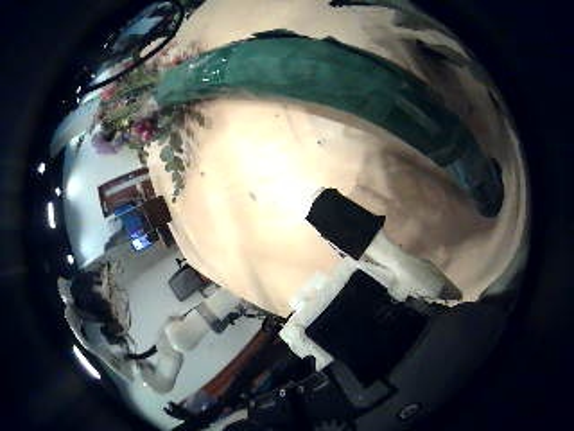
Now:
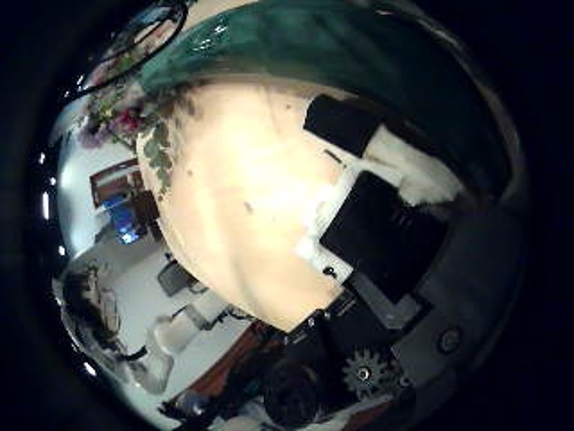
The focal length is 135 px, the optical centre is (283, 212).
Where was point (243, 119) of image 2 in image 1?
[248, 126]
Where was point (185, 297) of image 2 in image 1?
[197, 299]
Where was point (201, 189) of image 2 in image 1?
[214, 188]
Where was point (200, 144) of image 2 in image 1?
[212, 148]
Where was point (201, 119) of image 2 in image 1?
[212, 127]
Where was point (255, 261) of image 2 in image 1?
[264, 248]
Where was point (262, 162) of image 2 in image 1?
[266, 160]
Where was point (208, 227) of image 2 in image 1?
[221, 222]
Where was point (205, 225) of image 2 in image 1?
[217, 221]
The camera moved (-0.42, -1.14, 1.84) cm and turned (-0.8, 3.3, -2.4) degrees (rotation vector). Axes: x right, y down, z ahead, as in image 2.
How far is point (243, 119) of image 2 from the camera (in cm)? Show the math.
Match in image 1: (248, 126)
Lens distortion: too large to triangulate
Estimated depth ~ 7.6 cm
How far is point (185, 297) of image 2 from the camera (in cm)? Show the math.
Match in image 1: (197, 299)
Lens distortion: too large to triangulate
Estimated depth ~ 152.6 cm
